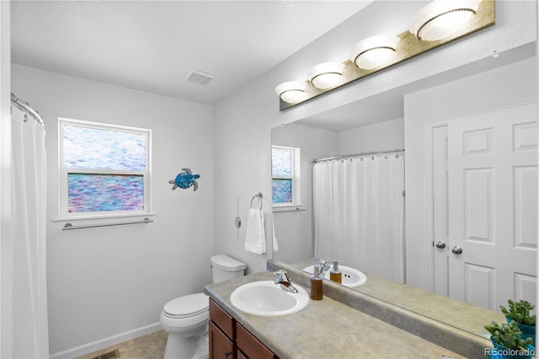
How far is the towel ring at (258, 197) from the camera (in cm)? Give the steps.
Edge pixels: (259, 192), (259, 209)
Real size ≈ 15.5 cm
Apparent size = 209 - 192 = 17 px
Focal length ≈ 260 px
Distance from the camera = focal length · real size / apparent size = 260 · 15.5 / 17 = 237.1 cm
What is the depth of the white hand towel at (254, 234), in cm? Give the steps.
Edge pixels: (255, 208), (255, 253)
Real size ≈ 38.1 cm
Apparent size = 253 - 208 = 45 px
Distance from the camera = focal length · real size / apparent size = 260 · 38.1 / 45 = 220.1 cm
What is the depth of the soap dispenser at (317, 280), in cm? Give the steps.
Edge pixels: (316, 265), (316, 300)
Real size ≈ 20.2 cm
Apparent size = 300 - 265 = 35 px
Distance from the camera = focal length · real size / apparent size = 260 · 20.2 / 35 = 150.1 cm
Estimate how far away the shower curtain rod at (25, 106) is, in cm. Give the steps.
Edge pixels: (10, 96), (44, 122)
Real size ≈ 24.0 cm
Apparent size = √((44 - 10)² + (122 - 96)²) = 43 px
Distance from the camera = focal length · real size / apparent size = 260 · 24.0 / 43 = 145.1 cm
